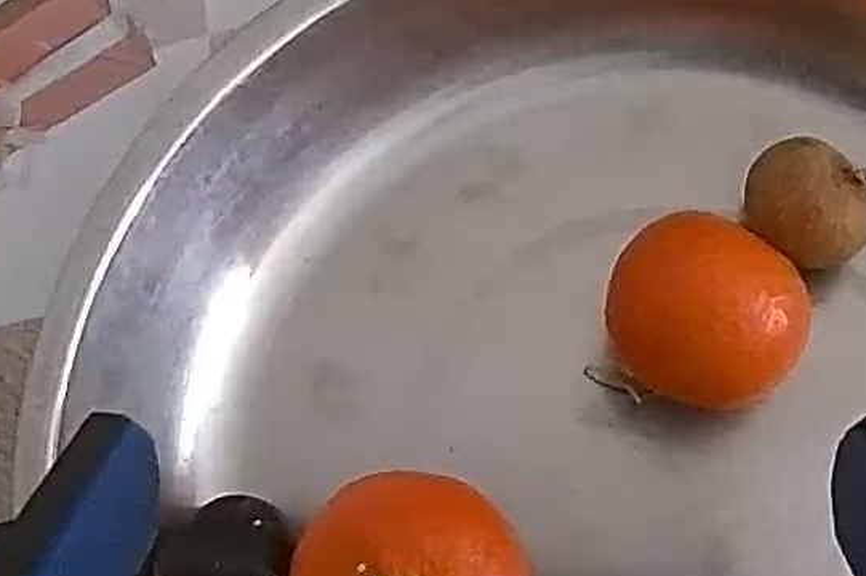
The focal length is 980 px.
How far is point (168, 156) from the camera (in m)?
0.181
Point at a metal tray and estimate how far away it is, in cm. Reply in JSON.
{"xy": [354, 252], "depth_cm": 20.2}
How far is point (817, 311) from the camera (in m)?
0.190
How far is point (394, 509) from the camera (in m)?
0.150
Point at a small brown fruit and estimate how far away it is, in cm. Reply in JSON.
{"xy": [809, 200], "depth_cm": 17.6}
